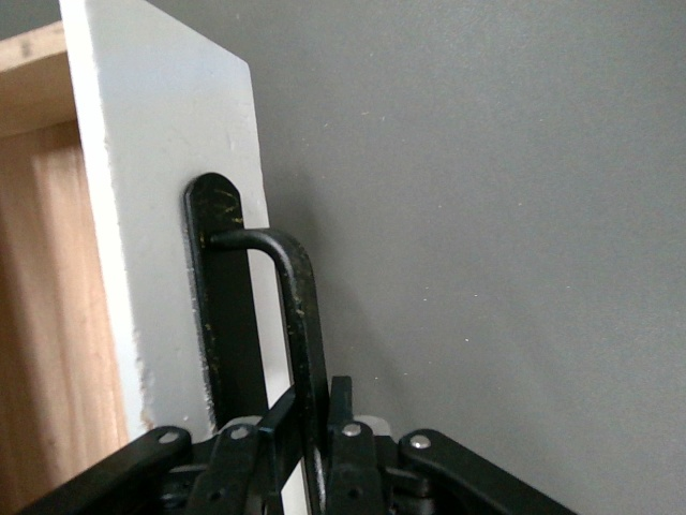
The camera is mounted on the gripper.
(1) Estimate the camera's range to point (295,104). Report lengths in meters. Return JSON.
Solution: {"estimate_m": 0.304}
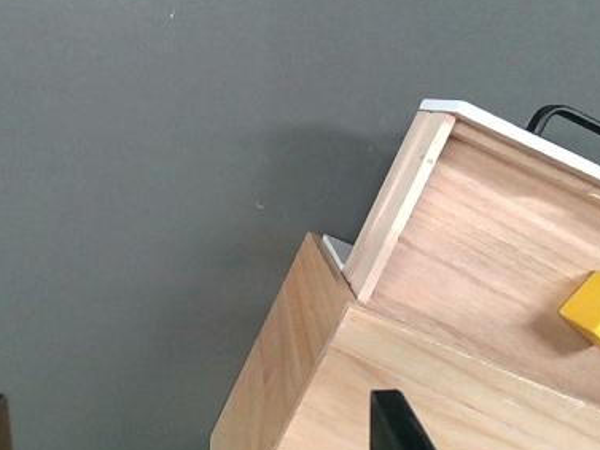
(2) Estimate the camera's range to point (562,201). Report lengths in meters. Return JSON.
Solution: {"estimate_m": 0.532}
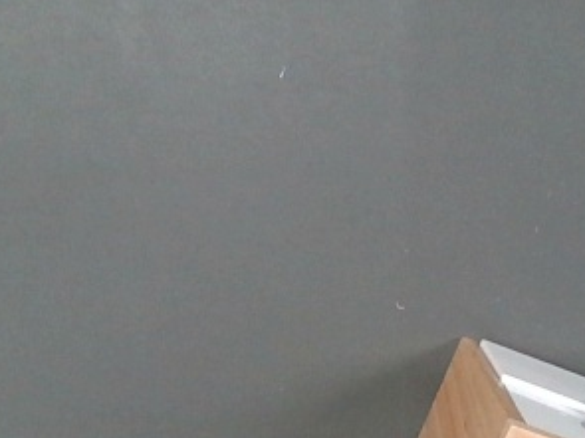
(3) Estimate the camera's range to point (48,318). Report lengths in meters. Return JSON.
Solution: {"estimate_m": 0.649}
